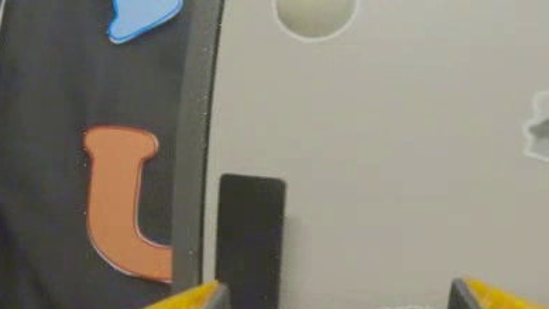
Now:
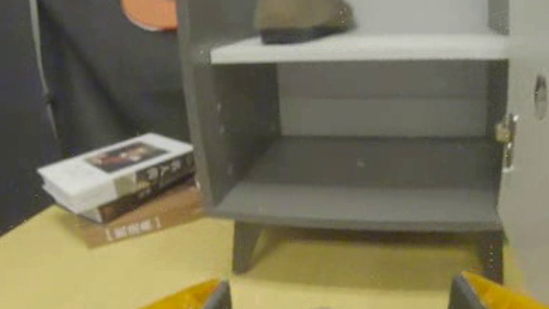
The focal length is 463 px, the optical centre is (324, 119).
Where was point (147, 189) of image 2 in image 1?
out of view
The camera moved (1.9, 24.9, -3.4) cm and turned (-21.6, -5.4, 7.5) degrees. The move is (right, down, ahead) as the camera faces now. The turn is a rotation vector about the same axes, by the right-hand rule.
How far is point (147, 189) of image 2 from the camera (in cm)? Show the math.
Match in image 1: out of view, so can't triangulate
Depth ≈ 71.4 cm
